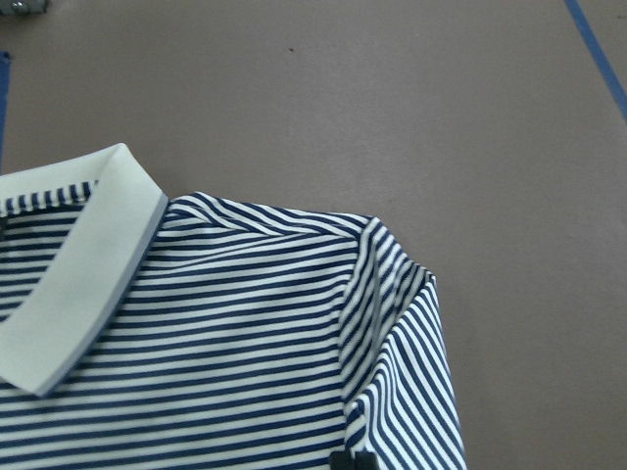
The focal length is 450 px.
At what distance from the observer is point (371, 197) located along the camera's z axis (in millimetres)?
267

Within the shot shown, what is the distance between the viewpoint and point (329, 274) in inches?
9.50

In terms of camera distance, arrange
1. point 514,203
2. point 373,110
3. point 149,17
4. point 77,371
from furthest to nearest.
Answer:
point 149,17 > point 373,110 > point 514,203 > point 77,371

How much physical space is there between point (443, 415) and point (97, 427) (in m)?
0.156

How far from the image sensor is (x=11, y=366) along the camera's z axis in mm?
212

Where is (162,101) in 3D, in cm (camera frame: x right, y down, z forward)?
(-9.6, -8.3, 28.6)

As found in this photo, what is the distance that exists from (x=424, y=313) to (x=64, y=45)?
0.284 m

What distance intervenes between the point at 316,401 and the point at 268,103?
18.1cm

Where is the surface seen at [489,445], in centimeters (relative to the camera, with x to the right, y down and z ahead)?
(8.3, 10.1, 21.6)

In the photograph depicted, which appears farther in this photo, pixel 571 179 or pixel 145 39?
pixel 145 39

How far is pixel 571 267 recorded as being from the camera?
255 millimetres

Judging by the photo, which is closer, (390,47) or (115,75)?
(115,75)

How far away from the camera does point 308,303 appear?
0.779ft

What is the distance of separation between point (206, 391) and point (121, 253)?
0.270ft

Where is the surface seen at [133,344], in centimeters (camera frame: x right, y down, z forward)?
(-9.0, 5.5, 22.5)

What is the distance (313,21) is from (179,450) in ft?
0.915

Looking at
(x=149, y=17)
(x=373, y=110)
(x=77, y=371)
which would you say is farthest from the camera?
(x=149, y=17)

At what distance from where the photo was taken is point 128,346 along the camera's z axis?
0.225 m

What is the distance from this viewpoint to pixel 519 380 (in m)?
0.229

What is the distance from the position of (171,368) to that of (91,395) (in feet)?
0.125

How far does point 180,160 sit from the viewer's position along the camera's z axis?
0.889ft

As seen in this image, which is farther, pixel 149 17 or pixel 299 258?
pixel 149 17

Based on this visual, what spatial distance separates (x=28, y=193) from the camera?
9.68 inches
